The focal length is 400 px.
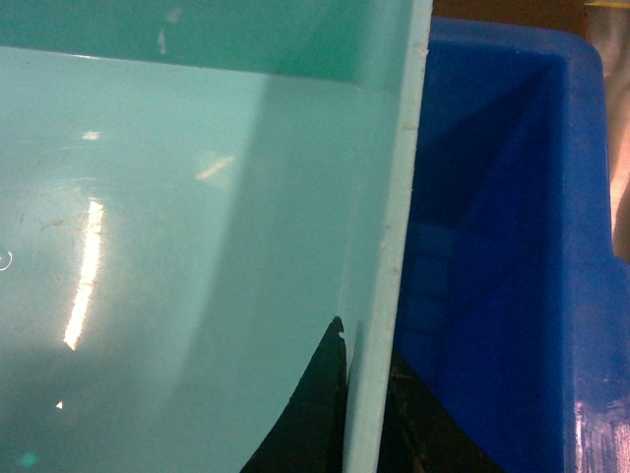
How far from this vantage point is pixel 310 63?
6.98 inches

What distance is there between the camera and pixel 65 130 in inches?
7.15

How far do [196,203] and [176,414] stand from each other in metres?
0.086

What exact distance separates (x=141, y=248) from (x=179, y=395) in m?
0.063

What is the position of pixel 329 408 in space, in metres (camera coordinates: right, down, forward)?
(0.001, 0.029, 0.070)

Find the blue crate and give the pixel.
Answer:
[493, 255]

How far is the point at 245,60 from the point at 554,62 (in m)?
0.138

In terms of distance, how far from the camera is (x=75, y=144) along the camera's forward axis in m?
0.180

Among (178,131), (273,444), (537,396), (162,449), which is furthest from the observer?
(178,131)

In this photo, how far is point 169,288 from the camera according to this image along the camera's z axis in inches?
6.49

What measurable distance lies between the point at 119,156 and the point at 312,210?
0.091 metres

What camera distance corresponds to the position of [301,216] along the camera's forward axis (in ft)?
0.563

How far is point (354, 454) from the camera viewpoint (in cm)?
6.4

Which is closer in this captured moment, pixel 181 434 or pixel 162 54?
pixel 181 434

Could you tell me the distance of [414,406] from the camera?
0.230 feet

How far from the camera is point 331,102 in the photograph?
0.182m

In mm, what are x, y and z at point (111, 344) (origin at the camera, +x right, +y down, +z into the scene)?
(-85, 40, 160)

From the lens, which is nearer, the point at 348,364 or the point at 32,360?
the point at 348,364
